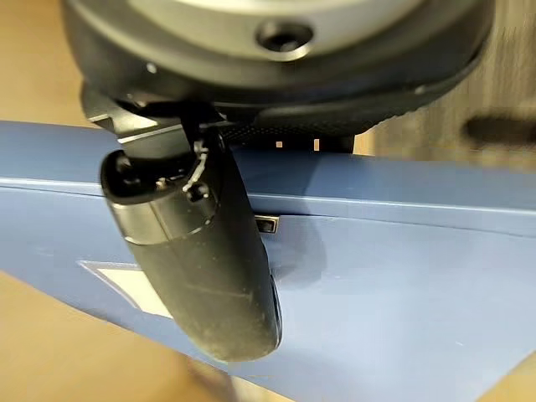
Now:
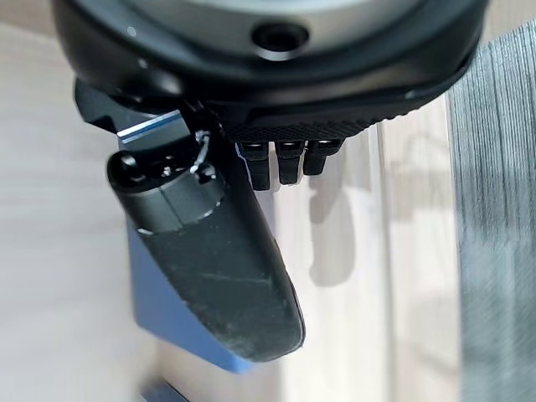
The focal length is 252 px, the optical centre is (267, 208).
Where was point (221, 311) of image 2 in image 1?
on the gripper
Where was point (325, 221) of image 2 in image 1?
hidden
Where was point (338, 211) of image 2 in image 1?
hidden
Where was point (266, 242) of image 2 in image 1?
on the gripper
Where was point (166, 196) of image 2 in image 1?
moved
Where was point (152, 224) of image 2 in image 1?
on the gripper
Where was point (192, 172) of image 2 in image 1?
moved
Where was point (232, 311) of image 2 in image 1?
on the gripper
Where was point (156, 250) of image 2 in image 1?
on the gripper
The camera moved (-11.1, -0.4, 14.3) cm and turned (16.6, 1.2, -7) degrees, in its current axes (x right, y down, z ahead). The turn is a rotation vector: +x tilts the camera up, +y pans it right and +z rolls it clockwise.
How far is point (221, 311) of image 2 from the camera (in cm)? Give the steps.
In image 1: it moves with the camera, so can't triangulate
Depth ≈ 8.4 cm
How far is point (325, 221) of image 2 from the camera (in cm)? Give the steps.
In image 1: hidden, so can't triangulate
Depth ≈ 18.1 cm
